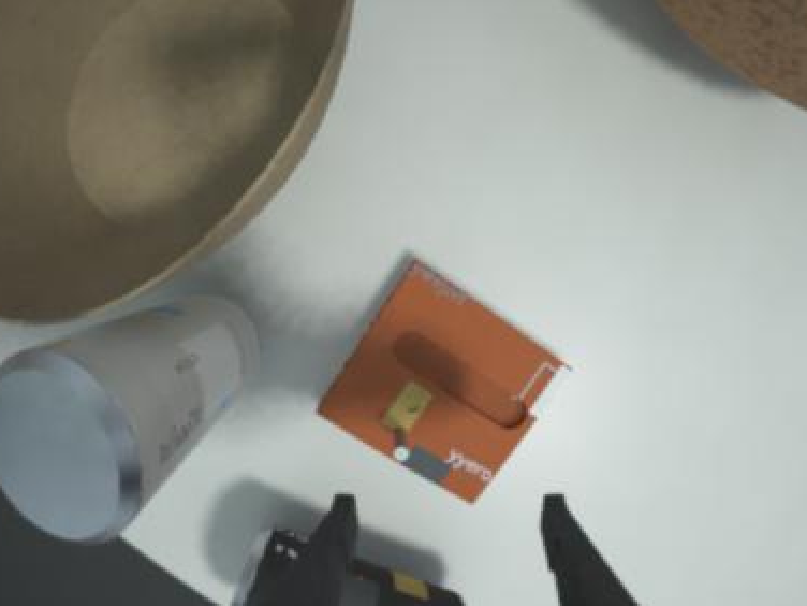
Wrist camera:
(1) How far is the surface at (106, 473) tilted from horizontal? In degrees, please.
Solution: 1
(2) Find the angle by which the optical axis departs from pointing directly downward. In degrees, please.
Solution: 7
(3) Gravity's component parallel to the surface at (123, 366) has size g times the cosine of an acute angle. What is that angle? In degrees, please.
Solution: 0
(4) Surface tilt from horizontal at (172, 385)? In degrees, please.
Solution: 90
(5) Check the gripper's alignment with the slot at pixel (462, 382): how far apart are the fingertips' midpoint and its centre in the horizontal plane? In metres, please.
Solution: 0.03
